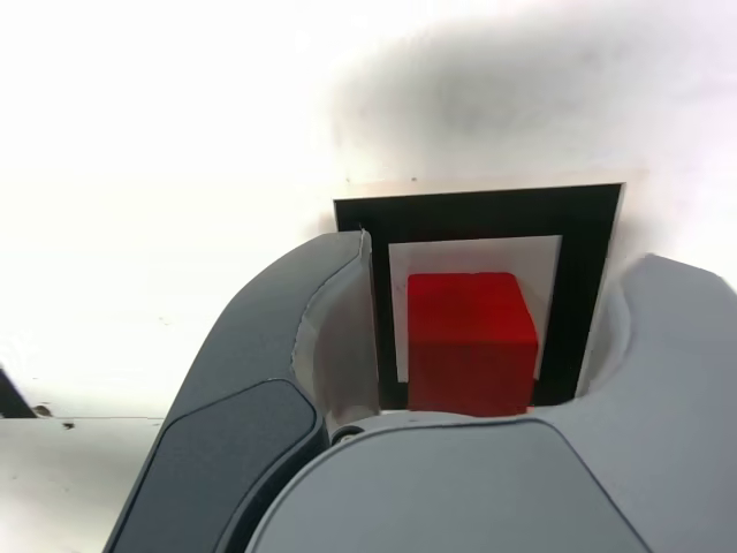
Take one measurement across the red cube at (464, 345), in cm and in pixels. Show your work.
Physical size ≈ 4.0 cm
Opposite edges: (408, 345), (537, 345)
Size in the image = 537 - 408 = 129 px
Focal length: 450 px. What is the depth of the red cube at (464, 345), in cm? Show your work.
Depth = focal length * physical size / size in the image = 450 * 4.0 / 129 = 14.0 cm
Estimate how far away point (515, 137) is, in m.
0.143
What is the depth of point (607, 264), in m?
0.164
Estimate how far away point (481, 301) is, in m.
0.156
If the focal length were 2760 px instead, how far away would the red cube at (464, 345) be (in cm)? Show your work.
Depth = focal length * physical size / size in the image = 2760 * 4.0 / 129 = 85.6 cm
